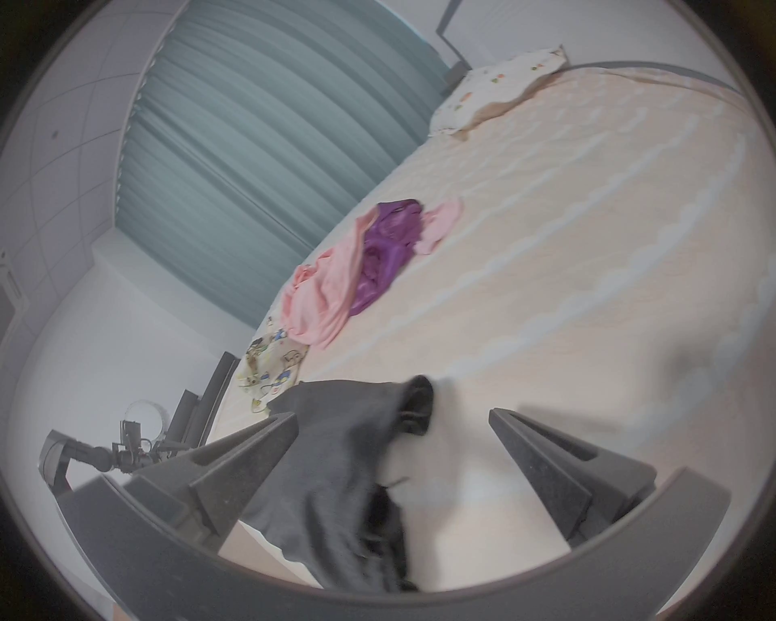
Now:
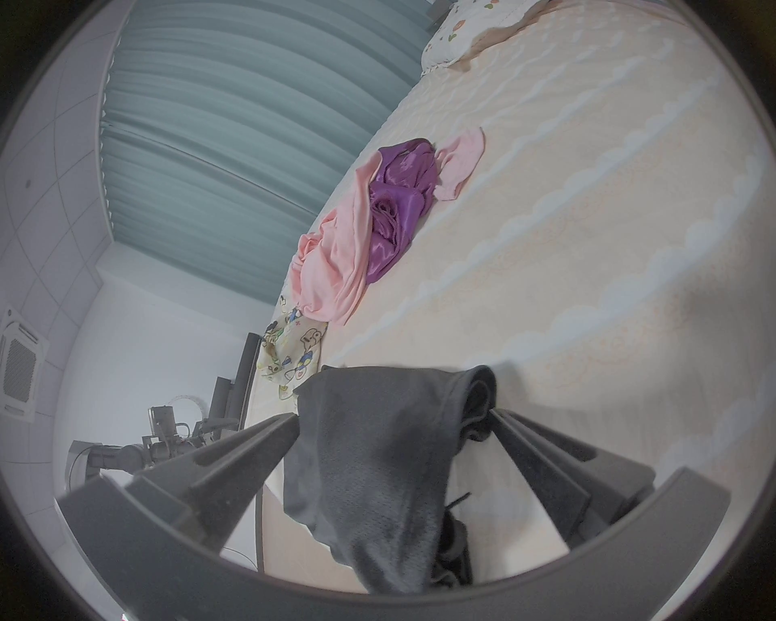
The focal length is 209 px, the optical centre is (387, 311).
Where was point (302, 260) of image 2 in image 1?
[295, 287]
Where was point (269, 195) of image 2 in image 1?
[272, 221]
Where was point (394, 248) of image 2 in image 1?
[376, 287]
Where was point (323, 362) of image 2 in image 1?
[300, 379]
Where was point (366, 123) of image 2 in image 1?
[372, 171]
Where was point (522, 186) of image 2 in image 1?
[479, 249]
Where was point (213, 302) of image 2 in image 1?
[195, 312]
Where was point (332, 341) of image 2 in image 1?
[310, 362]
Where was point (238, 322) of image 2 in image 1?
[214, 337]
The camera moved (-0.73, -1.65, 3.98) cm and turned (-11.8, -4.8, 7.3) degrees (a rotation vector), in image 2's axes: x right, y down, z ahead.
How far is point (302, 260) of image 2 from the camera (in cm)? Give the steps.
Same point in image 1: (295, 287)
Lens distortion: small
With the camera's turn undone = (295, 287) rotated by (11.8, 4.8, -7.3) degrees = (307, 255)
Parallax in x = 307 − 302 = 5 px, too small to triangulate
Depth by eye ≈ 37.3 cm
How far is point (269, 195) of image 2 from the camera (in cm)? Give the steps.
Same point in image 1: (272, 221)
Lens distortion: too large to triangulate
Depth by eye ≈ 145.2 cm
